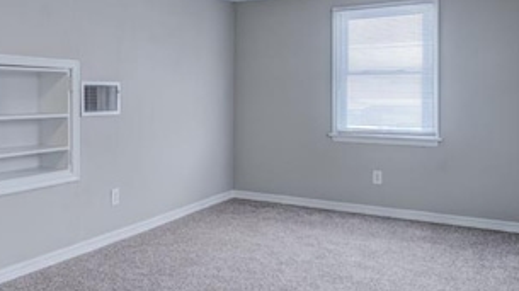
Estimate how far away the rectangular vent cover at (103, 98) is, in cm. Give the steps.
Opposite edges: (82, 98), (120, 98)
Physical size ~ 29.0 cm
Size in the image = 120 - 82 = 38 px
Focal length ~ 540 px
Depth = focal length * physical size / size in the image = 540 * 29.0 / 38 = 412.1 cm
